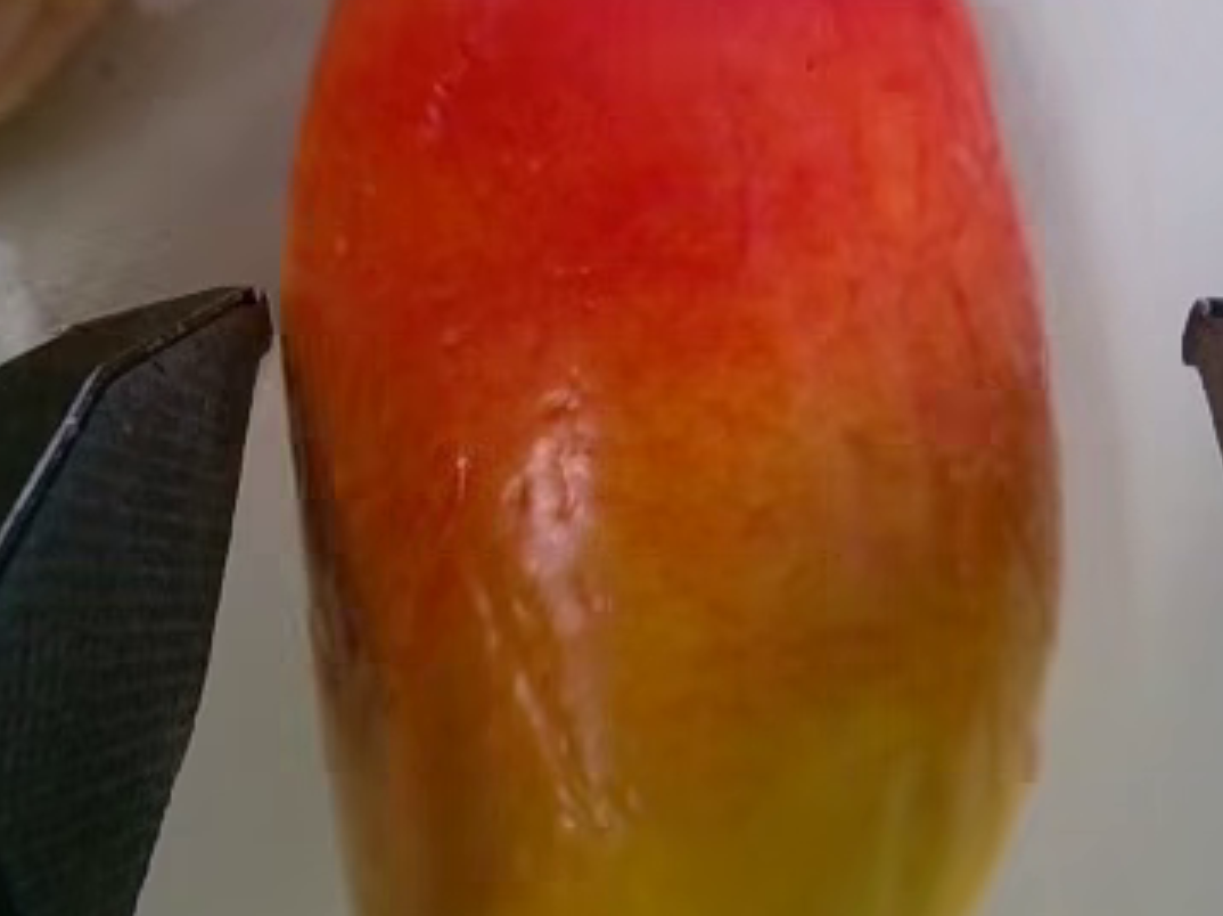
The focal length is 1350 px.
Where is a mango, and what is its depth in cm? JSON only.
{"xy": [664, 357], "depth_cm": 7.9}
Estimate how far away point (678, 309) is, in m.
0.081
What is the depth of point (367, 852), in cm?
8.1
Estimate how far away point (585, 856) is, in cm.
7.2
